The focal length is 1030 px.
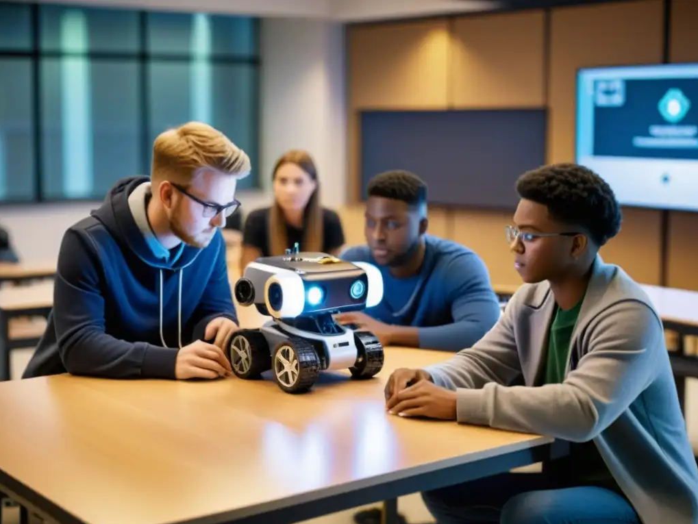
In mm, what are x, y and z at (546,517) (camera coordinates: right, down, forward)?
(403, 520, 2088)

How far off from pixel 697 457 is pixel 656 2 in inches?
136

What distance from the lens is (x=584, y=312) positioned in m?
2.20

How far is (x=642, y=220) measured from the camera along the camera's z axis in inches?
270

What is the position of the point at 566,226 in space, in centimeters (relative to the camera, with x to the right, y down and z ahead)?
(47, -8, 223)

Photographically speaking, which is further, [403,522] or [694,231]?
[694,231]

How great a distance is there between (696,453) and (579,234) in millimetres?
2551

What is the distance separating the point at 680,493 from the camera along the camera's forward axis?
6.93 feet

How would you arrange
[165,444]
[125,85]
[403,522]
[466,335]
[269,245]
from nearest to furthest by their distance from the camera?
[165,444] → [466,335] → [403,522] → [269,245] → [125,85]

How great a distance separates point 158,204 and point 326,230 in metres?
2.19

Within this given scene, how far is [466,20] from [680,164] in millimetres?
2213

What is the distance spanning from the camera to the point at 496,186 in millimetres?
7914

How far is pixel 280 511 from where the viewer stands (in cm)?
173

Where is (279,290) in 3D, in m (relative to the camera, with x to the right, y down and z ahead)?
(-0.16, 0.07, 2.38)

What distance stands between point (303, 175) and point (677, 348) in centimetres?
182

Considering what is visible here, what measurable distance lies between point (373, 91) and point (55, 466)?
7.20 m

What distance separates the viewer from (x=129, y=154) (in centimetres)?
931

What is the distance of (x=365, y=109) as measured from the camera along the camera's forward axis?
29.3 feet

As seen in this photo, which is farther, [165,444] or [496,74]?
[496,74]

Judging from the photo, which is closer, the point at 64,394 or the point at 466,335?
the point at 64,394

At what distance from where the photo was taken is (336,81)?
29.9ft

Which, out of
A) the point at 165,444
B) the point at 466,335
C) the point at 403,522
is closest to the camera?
the point at 165,444

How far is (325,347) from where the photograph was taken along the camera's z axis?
2.45 m
